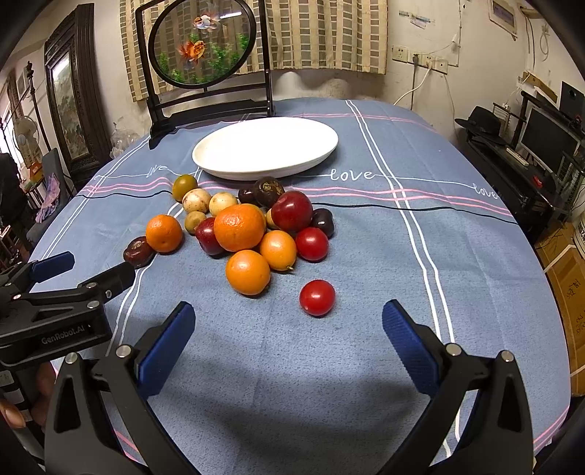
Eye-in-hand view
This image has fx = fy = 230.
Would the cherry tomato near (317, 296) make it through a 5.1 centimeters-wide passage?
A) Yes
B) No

A

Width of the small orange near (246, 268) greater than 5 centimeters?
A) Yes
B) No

B

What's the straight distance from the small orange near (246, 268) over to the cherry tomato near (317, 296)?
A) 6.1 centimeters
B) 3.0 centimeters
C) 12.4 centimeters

A

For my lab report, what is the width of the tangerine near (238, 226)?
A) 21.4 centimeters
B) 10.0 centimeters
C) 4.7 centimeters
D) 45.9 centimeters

C

